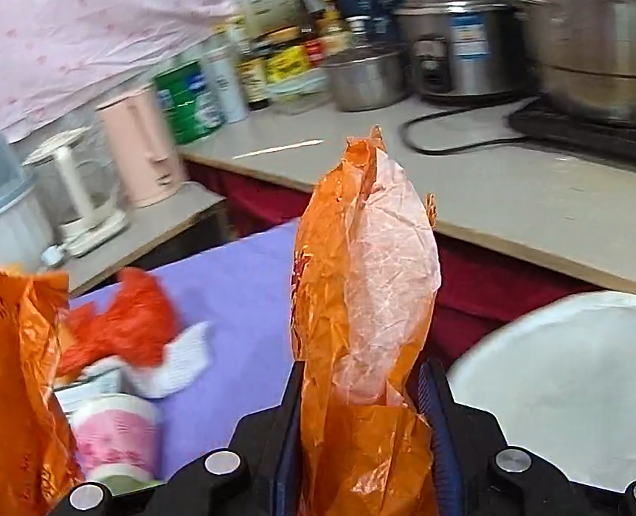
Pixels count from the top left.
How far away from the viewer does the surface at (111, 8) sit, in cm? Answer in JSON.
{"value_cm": 89.2}

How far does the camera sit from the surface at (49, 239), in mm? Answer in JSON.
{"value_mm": 815}

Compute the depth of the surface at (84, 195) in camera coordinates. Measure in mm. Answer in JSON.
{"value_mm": 793}

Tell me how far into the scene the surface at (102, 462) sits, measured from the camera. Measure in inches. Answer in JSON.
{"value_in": 11.5}

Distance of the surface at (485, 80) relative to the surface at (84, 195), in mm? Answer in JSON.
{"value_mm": 761}

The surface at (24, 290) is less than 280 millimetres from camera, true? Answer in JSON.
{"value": true}

